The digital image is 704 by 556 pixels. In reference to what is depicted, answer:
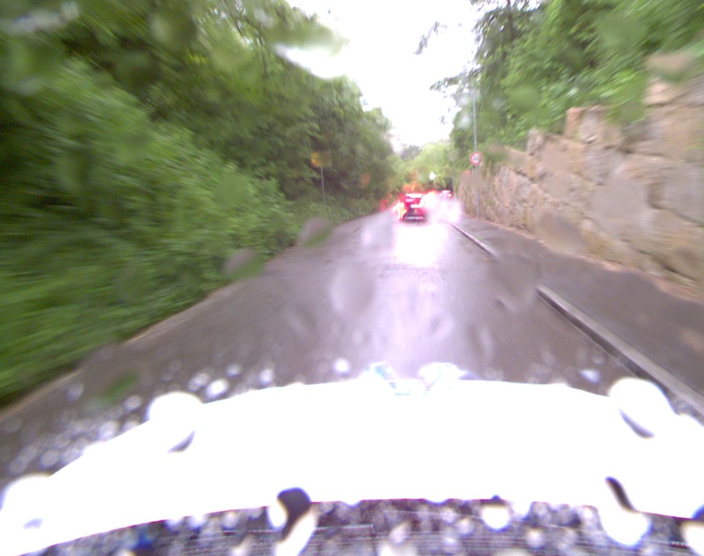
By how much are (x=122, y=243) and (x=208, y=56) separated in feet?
8.99

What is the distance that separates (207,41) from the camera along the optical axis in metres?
5.77

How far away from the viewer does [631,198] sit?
7707mm

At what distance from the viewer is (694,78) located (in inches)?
230

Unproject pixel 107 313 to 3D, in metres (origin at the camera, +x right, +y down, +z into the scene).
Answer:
(-2.50, 0.31, 5.79)

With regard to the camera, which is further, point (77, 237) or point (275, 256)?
point (275, 256)

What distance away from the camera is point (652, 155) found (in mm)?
6960

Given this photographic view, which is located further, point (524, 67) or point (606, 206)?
point (524, 67)

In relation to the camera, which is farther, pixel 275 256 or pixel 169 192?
pixel 275 256

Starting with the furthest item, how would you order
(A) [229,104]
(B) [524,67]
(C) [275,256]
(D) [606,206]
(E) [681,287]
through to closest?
(B) [524,67]
(A) [229,104]
(C) [275,256]
(D) [606,206]
(E) [681,287]

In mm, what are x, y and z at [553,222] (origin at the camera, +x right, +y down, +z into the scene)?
(4918, -1327, 12094)

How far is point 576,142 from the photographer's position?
1013 centimetres

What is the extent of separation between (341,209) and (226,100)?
30.3 feet

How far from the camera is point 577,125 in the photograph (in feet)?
34.0

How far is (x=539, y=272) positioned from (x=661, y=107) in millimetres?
3026

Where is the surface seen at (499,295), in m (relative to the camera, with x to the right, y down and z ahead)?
(2.14, 0.22, 7.37)

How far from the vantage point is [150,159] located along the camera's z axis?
28.7ft

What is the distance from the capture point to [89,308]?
556 cm

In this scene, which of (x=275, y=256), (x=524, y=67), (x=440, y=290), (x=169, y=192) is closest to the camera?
(x=440, y=290)

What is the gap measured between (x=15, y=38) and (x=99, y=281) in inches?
114

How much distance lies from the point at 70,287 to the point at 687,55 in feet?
23.5

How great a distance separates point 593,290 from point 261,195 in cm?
931

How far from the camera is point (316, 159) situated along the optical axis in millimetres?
22918
